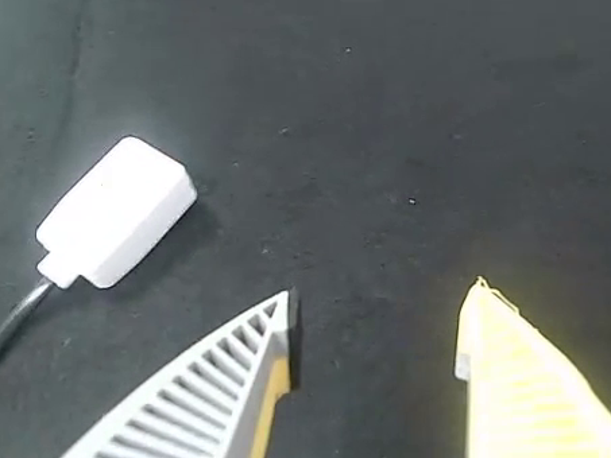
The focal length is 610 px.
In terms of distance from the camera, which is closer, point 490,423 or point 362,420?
point 490,423

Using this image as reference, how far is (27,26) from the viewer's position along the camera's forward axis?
1.023 ft

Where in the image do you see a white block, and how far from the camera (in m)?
(116, 213), 0.219 m

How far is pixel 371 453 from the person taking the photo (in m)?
0.191

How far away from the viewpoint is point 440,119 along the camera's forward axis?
0.269m

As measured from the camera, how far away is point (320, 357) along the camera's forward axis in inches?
8.23

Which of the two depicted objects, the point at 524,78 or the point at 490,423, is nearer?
the point at 490,423

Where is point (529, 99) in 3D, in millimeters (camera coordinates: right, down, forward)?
(102, -59, 274)

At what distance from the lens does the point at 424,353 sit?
0.683ft

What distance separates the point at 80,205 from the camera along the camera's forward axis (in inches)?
8.75

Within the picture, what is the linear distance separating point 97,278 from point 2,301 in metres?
0.038

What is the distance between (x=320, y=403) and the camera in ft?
0.657

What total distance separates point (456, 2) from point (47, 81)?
207mm

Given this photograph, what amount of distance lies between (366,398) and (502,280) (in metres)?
0.067

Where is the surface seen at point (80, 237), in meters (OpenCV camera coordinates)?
(-0.078, 0.003, 0.217)

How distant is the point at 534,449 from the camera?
0.085 metres

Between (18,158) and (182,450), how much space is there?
0.699 feet

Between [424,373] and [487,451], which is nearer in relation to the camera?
[487,451]
